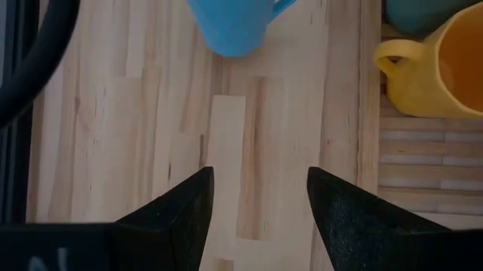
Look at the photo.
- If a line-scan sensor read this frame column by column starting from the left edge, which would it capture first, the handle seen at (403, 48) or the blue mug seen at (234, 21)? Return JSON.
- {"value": "the blue mug"}
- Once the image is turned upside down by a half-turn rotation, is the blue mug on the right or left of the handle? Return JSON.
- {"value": "right"}
